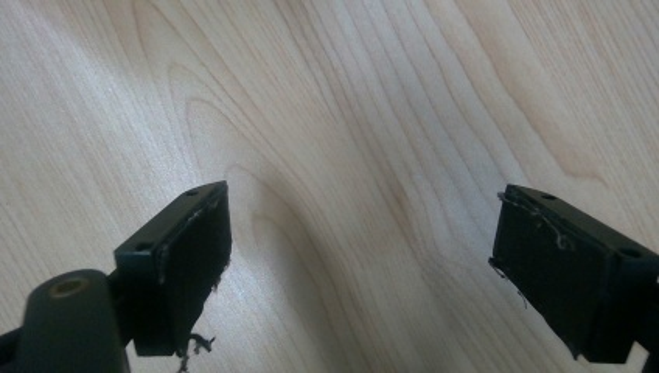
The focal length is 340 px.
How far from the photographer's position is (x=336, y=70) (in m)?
0.133

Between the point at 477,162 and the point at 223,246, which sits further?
the point at 477,162

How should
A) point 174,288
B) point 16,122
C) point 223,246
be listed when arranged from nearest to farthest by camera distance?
point 174,288 < point 223,246 < point 16,122

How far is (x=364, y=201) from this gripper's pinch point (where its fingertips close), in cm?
2.1

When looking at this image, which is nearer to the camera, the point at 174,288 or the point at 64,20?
the point at 174,288

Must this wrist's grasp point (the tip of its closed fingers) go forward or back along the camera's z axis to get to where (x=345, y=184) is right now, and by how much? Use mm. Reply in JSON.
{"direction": "forward", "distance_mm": 19}

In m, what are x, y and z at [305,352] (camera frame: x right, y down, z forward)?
(-0.009, 0.064, 0.129)

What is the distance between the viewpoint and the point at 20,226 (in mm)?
123

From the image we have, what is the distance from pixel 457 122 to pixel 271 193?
7.9 centimetres

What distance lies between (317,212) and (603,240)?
8.7 cm

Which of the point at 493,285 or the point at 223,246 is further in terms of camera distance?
the point at 493,285

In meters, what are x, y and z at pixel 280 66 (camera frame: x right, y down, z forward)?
(-0.019, -0.047, 0.131)

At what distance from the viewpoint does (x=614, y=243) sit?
0.065 metres

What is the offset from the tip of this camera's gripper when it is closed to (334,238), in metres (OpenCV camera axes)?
(-0.007, 0.014, 0.019)

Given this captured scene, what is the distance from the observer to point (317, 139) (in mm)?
131

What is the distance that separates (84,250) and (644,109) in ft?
0.757

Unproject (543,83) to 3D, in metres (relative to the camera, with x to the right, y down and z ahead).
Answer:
(0.088, -0.043, 0.138)

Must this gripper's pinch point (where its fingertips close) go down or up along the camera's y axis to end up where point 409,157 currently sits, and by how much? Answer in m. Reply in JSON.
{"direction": "up", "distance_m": 0.018}

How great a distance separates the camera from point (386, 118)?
0.134 metres

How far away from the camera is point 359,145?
13.3 centimetres

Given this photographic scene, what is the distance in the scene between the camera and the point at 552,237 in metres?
0.076

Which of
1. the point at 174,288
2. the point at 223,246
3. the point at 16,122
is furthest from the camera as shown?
the point at 16,122

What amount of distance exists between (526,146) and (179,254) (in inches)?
5.27

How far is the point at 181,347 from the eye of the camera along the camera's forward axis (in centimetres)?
7.1

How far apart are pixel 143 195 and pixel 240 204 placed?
0.036 meters

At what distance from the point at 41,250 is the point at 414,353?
14.6 centimetres

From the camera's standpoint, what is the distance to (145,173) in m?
0.127
